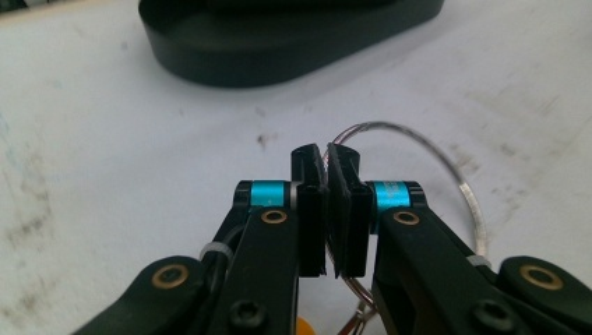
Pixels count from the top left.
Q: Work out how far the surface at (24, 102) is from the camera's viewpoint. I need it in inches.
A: 7.8
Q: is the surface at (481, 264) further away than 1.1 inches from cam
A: Yes.
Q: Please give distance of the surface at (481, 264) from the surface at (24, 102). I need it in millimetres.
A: 265
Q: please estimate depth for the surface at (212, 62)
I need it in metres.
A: 0.192
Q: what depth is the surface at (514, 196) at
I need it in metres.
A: 0.158
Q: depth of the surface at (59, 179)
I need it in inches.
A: 6.3
